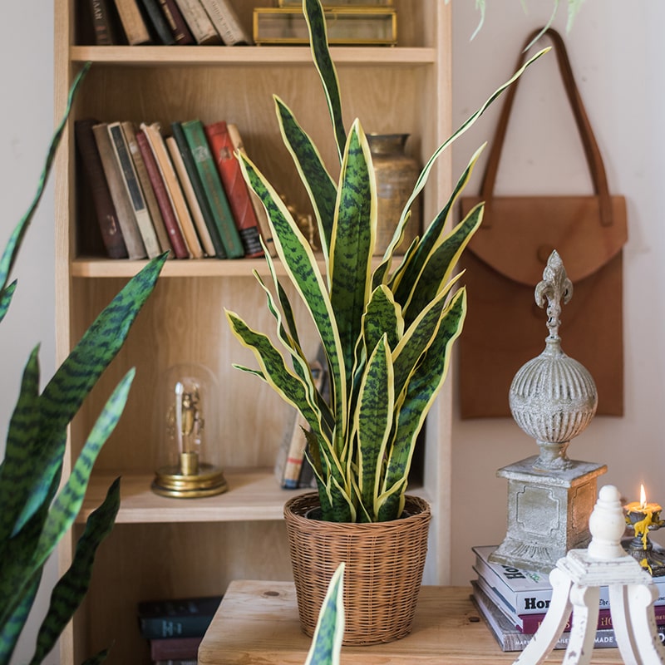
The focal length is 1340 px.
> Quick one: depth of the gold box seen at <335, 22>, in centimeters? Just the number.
236.0
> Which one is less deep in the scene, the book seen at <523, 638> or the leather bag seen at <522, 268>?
book
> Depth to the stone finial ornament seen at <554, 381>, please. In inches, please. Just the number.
81.3
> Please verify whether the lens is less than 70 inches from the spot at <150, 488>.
No.
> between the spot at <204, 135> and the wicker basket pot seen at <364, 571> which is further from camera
spot at <204, 135>
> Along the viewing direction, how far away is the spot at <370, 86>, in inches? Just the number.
100.6
